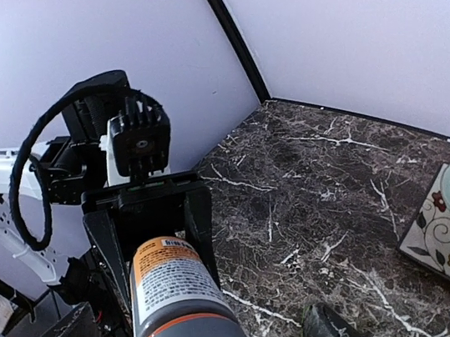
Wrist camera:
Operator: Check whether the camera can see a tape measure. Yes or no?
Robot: no
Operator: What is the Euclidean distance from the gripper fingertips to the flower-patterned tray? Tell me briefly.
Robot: Looks like 44.0 cm.
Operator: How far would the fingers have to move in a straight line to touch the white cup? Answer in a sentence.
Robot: I don't see the white cup anywhere in the frame.
